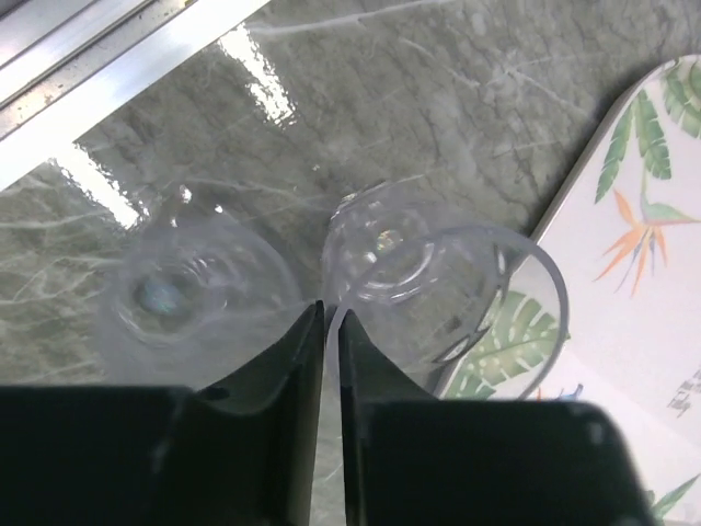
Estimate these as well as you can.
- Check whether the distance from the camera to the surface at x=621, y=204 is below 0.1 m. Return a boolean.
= false
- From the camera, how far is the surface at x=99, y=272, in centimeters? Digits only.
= 19.1
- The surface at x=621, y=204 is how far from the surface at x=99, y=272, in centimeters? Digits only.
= 28.6
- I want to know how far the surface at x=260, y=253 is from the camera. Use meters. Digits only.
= 0.208
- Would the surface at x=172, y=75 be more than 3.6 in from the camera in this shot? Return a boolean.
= true
